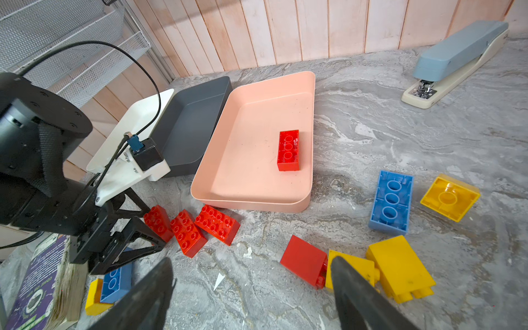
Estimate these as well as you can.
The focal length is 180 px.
Q1. If someone accidentally deleted half the image and the blue brick at pixel (391, 208) survived, which half went, right or left?
[a] right
[b] left
A1. [b]

Q2. Seen from the wrist camera, if the arm fetches the blue brick at pixel (391, 208) and brings it back to the gripper's starting point, is the trip out a move to the left?
[a] no
[b] yes
A2. [a]

Q3. If the photo were rotated 90 degrees clockwise, would the red lego at pixel (305, 259) appear below or above the yellow brick at pixel (406, 277)?
[a] below
[b] above
A3. [b]

Q4. In the camera's view, which direction should the gripper travel to get farther from the red lego at pixel (305, 259), left or right?
[a] left
[b] right
A4. [a]

Q5. If someone blew on the yellow brick at pixel (406, 277) from the side facing away from the middle of the photo, which way would it drift in the image, right or left?
[a] right
[b] left
A5. [b]

